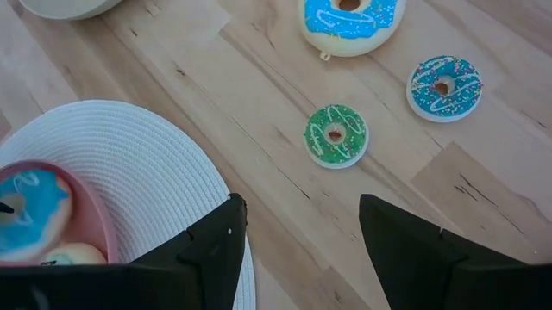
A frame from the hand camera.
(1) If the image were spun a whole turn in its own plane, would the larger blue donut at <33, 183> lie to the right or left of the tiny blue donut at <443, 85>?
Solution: Left
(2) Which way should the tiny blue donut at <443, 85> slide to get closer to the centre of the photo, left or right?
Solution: Left
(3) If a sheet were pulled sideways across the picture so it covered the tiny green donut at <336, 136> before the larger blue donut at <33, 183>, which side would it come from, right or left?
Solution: Right
